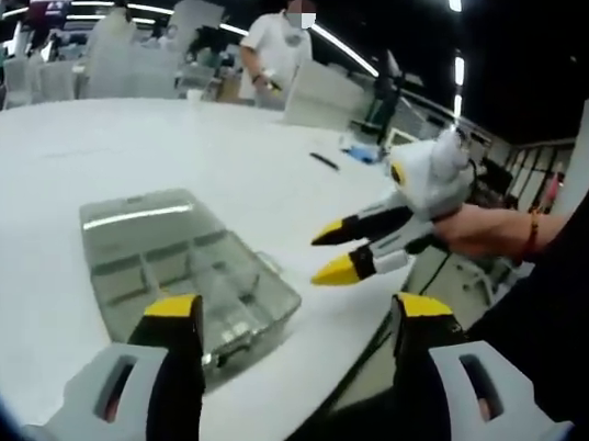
The standing person at [276, 52] lies at roughly 1.26 meters from the camera.
Measured from the camera, the box at [181, 271] is 0.23 meters away.
The picture puts the surface at [231, 2] at a depth of 3.10 meters.
Along the camera's viewing axis, the surface at [206, 189] is 0.39 meters out.
The camera sees the surface at [149, 227] at a depth of 0.25 meters.
